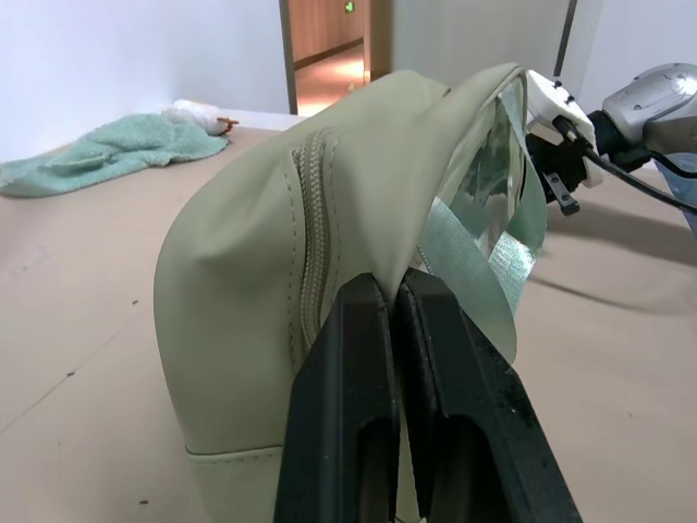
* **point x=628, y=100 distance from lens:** 34.0cm
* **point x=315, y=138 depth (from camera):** 11.1cm
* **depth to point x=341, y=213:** 10.3cm
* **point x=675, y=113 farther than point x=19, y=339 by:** 4.3cm
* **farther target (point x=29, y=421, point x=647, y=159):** point x=647, y=159
